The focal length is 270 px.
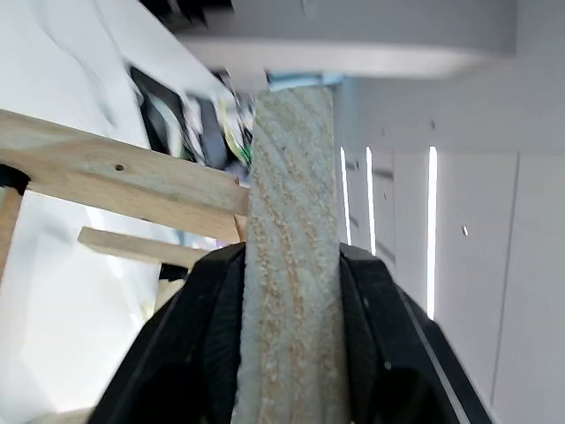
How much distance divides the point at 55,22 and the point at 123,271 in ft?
1.057

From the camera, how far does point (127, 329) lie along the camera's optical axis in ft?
1.237

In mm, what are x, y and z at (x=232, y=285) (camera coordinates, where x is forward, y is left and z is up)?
(67, 14, -14)

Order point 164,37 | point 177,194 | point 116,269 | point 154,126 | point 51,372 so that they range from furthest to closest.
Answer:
1. point 164,37
2. point 154,126
3. point 116,269
4. point 51,372
5. point 177,194

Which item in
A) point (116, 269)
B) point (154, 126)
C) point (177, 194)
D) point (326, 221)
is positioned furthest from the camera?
point (154, 126)

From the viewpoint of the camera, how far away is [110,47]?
0.434 m

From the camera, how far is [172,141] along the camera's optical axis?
1.886 ft

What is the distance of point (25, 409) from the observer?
0.716 feet

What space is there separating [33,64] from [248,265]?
0.381 metres

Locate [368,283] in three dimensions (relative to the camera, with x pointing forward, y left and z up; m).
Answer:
(0.063, -0.019, -0.012)

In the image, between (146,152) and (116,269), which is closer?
(146,152)

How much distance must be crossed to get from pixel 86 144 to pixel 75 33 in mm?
375

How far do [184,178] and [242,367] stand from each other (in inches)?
3.44

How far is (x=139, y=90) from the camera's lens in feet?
1.669

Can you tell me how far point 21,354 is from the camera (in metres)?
0.226

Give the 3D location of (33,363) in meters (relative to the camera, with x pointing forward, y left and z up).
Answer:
(0.236, 0.228, -0.118)

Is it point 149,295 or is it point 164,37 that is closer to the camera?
point 149,295

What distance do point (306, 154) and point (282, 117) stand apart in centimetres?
1.7

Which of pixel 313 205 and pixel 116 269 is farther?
pixel 116 269

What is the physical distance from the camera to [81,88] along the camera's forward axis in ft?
1.155

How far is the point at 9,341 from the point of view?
21.7cm

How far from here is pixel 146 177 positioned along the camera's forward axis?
0.394 feet
